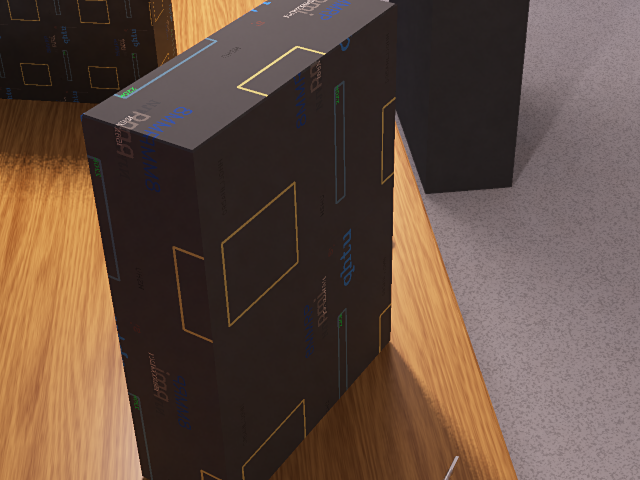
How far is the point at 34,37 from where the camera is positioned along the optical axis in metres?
0.871

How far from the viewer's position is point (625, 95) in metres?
2.708

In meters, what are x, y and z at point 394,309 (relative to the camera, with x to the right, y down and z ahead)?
(0.046, 0.043, 0.673)

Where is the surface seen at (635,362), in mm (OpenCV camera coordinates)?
(556, 216, 1911)

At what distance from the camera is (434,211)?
2.309 m

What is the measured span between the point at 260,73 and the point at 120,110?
0.209 ft

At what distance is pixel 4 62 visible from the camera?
88.9cm

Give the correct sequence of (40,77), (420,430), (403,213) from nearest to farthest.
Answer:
(420,430)
(403,213)
(40,77)

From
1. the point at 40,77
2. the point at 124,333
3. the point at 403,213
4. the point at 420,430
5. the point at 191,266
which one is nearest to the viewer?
the point at 191,266

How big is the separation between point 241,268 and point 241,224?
22mm

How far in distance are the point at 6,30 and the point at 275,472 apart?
18.84 inches

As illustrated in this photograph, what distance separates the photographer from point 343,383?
1.993 ft

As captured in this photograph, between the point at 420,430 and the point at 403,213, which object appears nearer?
the point at 420,430

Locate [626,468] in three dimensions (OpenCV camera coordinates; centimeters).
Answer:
(48.4, 36.1, 171.2)

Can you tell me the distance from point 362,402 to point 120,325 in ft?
0.538

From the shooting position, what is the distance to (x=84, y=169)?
32.12 inches

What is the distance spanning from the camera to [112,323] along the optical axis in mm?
668

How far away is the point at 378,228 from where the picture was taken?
584 millimetres

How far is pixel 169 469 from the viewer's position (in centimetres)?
54.7

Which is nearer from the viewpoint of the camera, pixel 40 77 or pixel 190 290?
pixel 190 290

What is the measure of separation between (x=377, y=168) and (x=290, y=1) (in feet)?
0.316

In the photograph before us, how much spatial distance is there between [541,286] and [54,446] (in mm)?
1612

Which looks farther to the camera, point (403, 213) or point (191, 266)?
point (403, 213)
